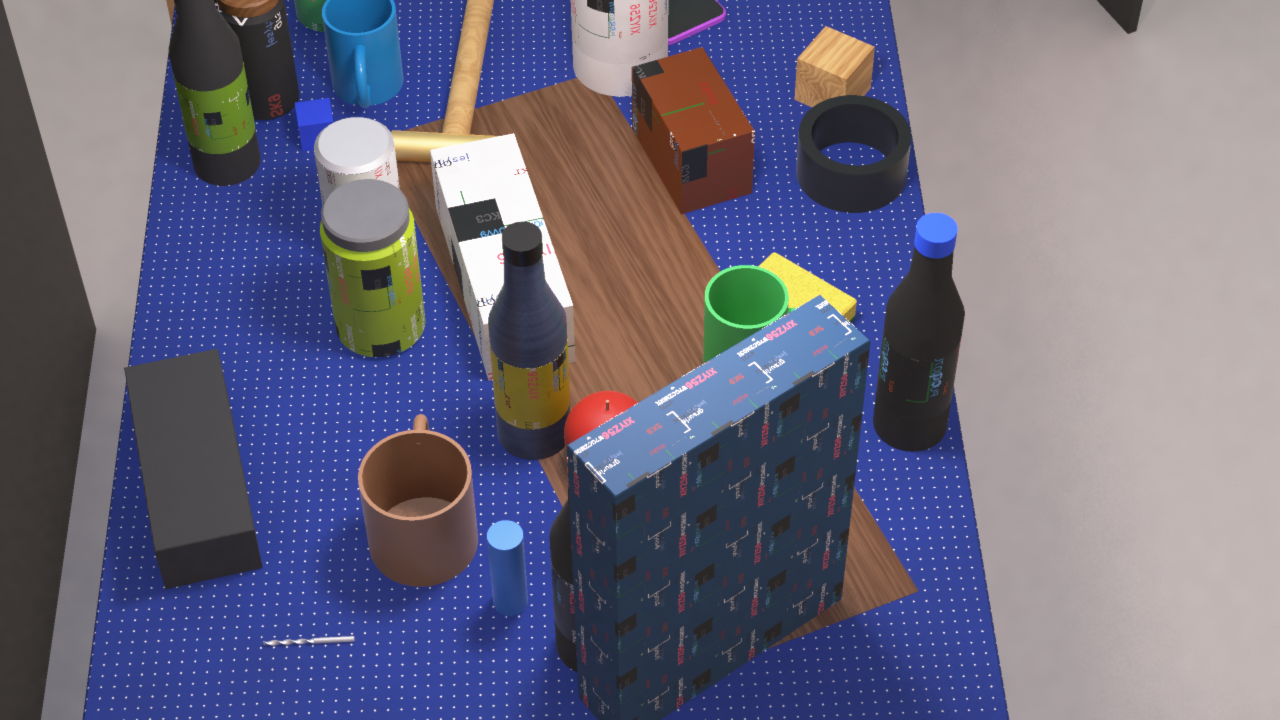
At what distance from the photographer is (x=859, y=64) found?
2.064m

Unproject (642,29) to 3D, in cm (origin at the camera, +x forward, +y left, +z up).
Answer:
(205.6, -0.2, 29.4)

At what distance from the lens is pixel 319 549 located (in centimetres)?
179.1

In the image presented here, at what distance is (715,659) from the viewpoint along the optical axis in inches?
66.33

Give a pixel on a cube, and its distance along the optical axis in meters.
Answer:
(312, 120), 2.050 meters

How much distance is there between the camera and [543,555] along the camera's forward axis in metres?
1.787

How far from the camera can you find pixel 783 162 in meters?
2.058

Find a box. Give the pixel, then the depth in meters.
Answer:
(692, 130), 1.973 meters

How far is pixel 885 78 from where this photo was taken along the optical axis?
2.126 m

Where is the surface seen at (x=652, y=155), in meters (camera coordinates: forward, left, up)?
(2.046, -0.011, 0.181)

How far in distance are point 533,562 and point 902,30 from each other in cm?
156.3

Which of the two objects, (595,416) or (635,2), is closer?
(595,416)

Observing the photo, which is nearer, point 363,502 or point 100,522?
point 363,502

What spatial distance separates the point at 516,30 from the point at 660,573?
30.81 inches

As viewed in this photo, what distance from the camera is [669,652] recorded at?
1630 mm

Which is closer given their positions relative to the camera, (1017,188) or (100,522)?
(100,522)

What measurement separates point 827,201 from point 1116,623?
76.6cm

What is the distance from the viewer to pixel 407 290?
186.5 centimetres

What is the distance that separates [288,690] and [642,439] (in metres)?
0.405
